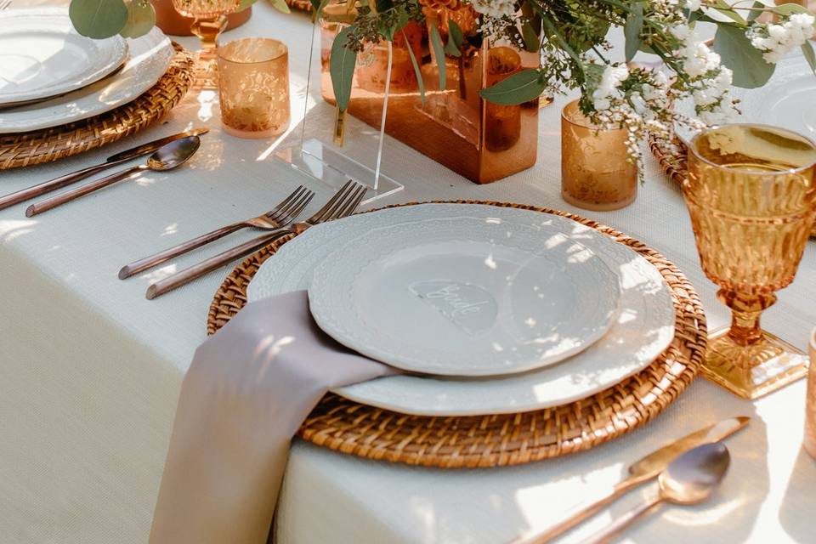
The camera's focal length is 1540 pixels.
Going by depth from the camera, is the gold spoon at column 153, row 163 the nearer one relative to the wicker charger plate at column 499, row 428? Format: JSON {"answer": false}
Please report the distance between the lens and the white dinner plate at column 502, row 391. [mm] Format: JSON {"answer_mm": 897}
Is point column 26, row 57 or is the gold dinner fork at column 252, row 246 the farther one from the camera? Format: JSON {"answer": "point column 26, row 57"}
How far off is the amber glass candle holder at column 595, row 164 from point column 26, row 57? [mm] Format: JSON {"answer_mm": 501}
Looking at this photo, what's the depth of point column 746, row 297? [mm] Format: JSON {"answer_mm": 943}
